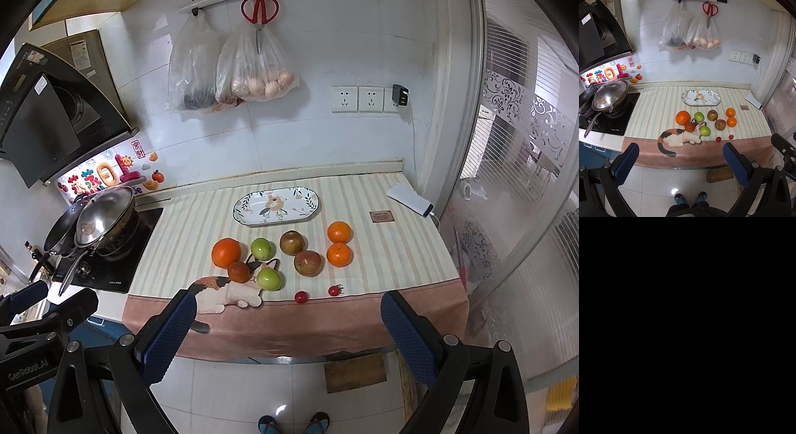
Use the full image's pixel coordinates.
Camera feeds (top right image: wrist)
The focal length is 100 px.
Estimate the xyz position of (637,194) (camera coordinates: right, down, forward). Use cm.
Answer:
(-59.4, 105.2, 79.6)

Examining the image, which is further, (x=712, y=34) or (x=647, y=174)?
(x=647, y=174)

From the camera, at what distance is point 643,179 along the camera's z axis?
0.947 meters

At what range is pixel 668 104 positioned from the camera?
27.76 inches

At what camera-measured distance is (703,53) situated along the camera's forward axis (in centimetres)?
64.4

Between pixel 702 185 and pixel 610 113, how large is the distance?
1.194 meters

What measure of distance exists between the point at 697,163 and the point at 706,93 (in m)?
0.502

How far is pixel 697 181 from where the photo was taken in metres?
0.984

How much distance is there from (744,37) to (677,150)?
0.849 meters

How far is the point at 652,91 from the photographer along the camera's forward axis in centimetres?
80.4

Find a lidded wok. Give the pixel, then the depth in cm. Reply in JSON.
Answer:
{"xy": [610, 96], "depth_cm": 50.5}

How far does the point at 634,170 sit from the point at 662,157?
94.5cm

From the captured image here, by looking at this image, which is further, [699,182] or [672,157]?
[699,182]

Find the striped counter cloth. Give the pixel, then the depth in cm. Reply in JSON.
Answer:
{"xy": [655, 113], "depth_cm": 65.0}

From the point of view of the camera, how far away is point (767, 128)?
0.568m

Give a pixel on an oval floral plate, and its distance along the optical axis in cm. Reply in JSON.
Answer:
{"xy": [701, 100], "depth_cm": 72.7}

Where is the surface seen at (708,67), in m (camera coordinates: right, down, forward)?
(0.162, -0.311, 0.729)

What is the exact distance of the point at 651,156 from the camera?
0.473 meters

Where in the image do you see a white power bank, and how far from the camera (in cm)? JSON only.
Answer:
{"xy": [753, 101], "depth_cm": 72.9}

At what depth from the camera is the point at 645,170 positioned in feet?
3.411
